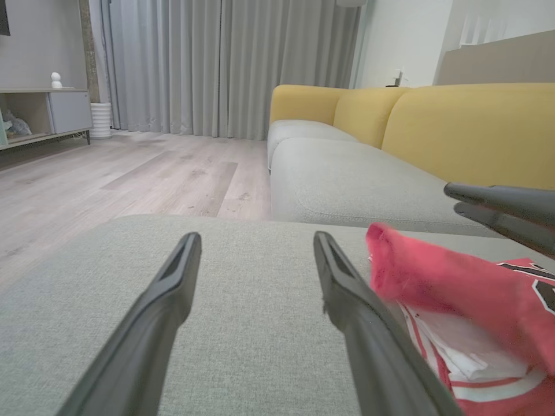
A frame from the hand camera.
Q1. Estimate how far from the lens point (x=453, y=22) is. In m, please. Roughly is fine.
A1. About 1.62 m.

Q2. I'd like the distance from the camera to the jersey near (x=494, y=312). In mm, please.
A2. About 228 mm.

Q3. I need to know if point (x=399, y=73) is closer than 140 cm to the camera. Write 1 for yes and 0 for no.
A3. 0

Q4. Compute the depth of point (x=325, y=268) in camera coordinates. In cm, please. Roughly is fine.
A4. About 9 cm.

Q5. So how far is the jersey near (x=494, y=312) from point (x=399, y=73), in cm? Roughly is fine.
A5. About 236 cm.

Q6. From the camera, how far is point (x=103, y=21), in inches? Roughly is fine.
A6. About 120 in.

